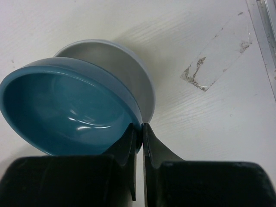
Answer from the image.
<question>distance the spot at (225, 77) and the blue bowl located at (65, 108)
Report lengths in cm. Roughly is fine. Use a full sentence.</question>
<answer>In the real scene, the spot at (225, 77) and the blue bowl located at (65, 108) are separated by 21 cm, point to point.</answer>
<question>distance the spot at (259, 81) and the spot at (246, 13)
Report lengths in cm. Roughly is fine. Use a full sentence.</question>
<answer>In the real scene, the spot at (259, 81) and the spot at (246, 13) are separated by 9 cm, point to point.</answer>
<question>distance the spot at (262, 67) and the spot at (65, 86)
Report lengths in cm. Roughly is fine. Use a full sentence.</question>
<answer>In the real scene, the spot at (262, 67) and the spot at (65, 86) are separated by 25 cm, point to point.</answer>
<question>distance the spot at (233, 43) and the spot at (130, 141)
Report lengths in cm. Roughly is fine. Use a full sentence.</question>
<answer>In the real scene, the spot at (233, 43) and the spot at (130, 141) are separated by 21 cm, point to point.</answer>
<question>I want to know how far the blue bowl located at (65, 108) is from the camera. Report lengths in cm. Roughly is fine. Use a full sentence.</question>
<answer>The blue bowl located at (65, 108) is at a depth of 17 cm.</answer>
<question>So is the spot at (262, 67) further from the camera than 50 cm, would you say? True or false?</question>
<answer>false</answer>
